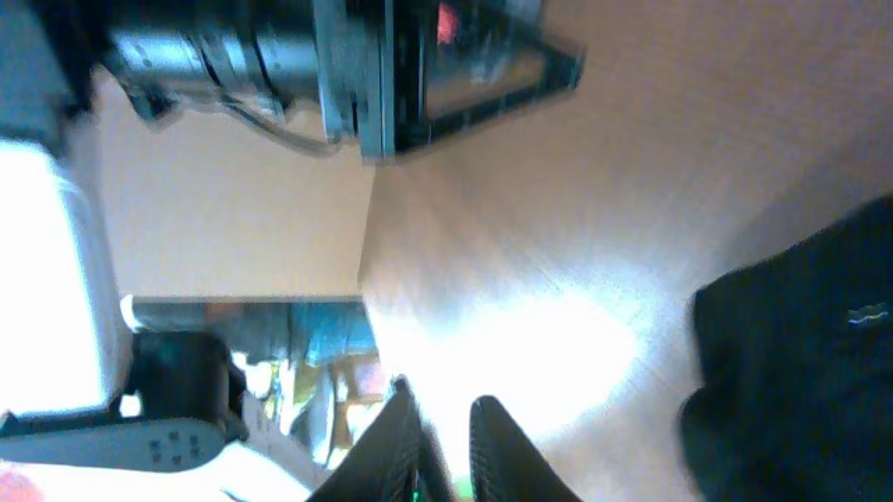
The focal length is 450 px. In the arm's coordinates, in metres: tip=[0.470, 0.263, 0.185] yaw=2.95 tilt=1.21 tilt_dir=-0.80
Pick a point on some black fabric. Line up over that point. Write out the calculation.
Black fabric: pixel (789, 410)
Spot straight below the gripper: (890, 372)
Gap right in the picture ≈ -0.033 m
Gap up in the picture ≈ -0.021 m
Picture right, in the arm's axes = (cos(yaw), sin(yaw)) = (cos(2.95), sin(2.95)) = (-0.982, 0.190)
Picture up, in the arm's axes = (-sin(yaw), cos(yaw)) = (-0.190, -0.982)
Move = gap right × picture right + gap up × picture up = -0.033 × (-0.982, 0.190) + (-0.021) × (-0.190, -0.982) = (0.036, 0.014) m
Goal = tip + move = (0.470, 0.263) + (0.036, 0.014) = (0.506, 0.277) m
Length of the move = √(0.036² + 0.014²) = 0.039 m
Lined up before moving (within 0.02 m)? 0.039 ≥ 0.02, so no
